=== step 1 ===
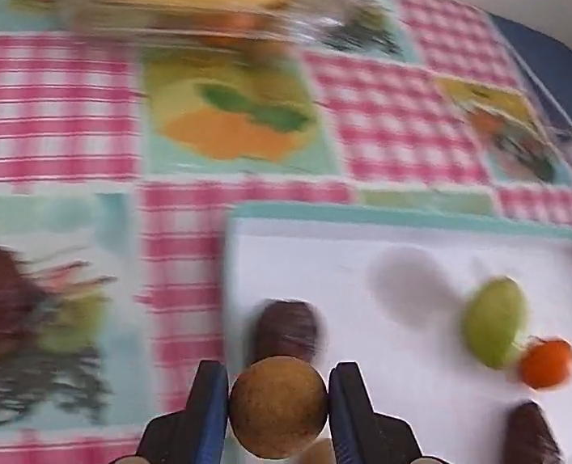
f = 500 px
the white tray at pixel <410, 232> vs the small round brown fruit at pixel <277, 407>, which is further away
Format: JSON {"estimate": "white tray"}
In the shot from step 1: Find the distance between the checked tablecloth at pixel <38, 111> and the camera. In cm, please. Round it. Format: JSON {"estimate_cm": 24}
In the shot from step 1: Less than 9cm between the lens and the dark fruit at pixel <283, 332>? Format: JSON {"estimate": false}
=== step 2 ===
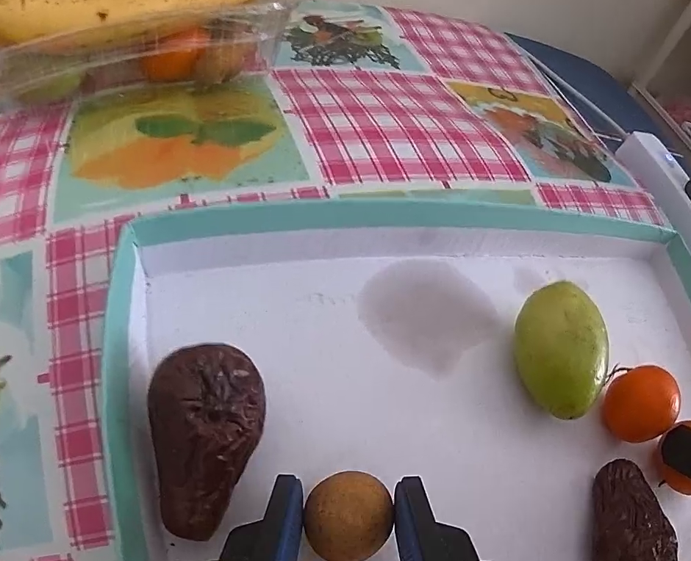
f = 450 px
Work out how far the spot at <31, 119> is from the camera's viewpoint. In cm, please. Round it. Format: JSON {"estimate_cm": 20}
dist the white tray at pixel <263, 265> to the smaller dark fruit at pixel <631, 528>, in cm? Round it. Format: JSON {"estimate_cm": 17}
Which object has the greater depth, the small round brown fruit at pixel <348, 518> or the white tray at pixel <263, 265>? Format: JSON {"estimate": "white tray"}
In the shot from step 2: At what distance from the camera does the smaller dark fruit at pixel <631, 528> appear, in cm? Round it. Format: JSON {"estimate_cm": 12}
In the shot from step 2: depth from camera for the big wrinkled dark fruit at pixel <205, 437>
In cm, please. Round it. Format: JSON {"estimate_cm": 11}
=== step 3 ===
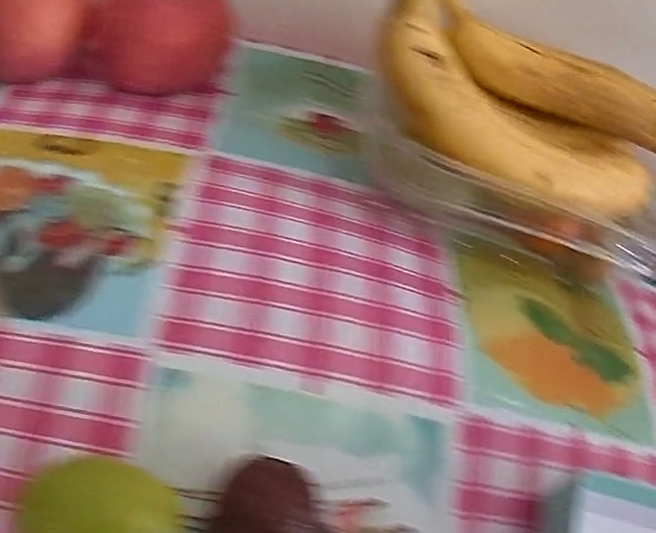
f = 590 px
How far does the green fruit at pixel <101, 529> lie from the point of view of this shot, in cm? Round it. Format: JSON {"estimate_cm": 14}
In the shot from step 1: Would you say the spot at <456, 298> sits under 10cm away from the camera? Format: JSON {"estimate": false}
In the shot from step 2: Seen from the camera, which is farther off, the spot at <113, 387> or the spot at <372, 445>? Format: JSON {"estimate": "spot at <372, 445>"}
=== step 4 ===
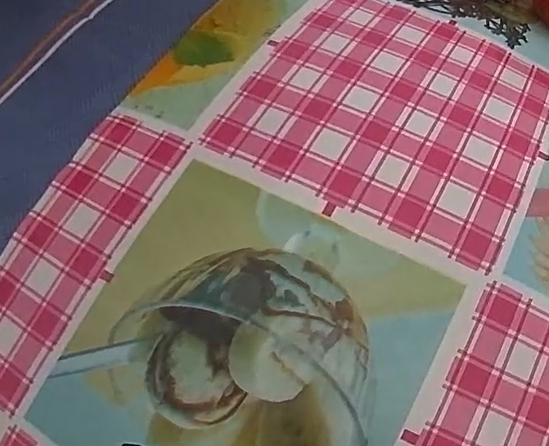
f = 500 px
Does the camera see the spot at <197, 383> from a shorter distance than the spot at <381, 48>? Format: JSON {"estimate": true}
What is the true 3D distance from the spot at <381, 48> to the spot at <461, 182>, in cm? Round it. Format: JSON {"estimate_cm": 8}
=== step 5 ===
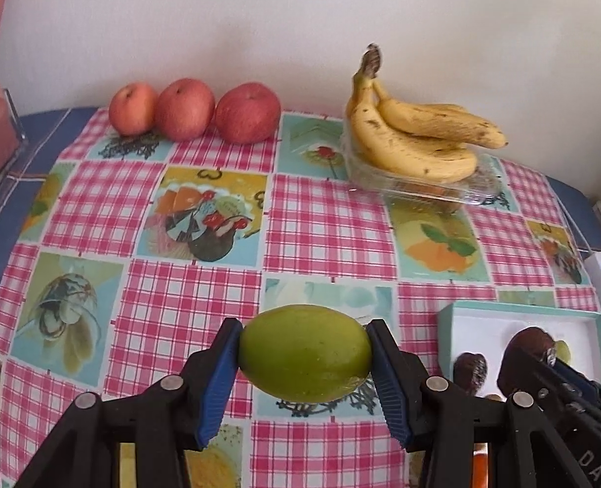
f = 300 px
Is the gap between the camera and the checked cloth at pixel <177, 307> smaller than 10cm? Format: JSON {"estimate": false}
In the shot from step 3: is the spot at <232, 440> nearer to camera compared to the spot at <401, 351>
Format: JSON {"estimate": true}
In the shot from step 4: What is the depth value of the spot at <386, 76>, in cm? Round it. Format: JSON {"estimate_cm": 21}
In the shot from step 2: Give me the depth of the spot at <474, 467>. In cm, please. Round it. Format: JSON {"estimate_cm": 14}
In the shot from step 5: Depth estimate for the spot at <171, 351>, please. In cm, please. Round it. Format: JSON {"estimate_cm": 21}
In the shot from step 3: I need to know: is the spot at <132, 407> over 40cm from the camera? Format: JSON {"estimate": false}
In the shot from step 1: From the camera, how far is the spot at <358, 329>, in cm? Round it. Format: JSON {"estimate_cm": 25}
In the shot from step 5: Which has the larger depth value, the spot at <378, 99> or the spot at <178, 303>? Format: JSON {"estimate": "spot at <378, 99>"}
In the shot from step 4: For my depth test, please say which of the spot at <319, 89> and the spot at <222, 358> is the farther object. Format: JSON {"estimate": "spot at <319, 89>"}
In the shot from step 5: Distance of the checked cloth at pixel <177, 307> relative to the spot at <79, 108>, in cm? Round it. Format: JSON {"estimate_cm": 40}
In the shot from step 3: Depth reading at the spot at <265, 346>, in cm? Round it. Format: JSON {"estimate_cm": 22}
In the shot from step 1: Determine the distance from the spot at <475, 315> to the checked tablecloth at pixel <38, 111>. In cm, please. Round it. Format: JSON {"estimate_cm": 27}
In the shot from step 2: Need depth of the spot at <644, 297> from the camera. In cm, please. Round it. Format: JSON {"estimate_cm": 22}
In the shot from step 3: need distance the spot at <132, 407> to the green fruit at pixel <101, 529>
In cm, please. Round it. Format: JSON {"estimate_cm": 6}
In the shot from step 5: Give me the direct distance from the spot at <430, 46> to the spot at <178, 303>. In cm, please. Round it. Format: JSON {"estimate_cm": 42}
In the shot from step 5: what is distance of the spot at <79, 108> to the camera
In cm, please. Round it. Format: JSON {"estimate_cm": 36}
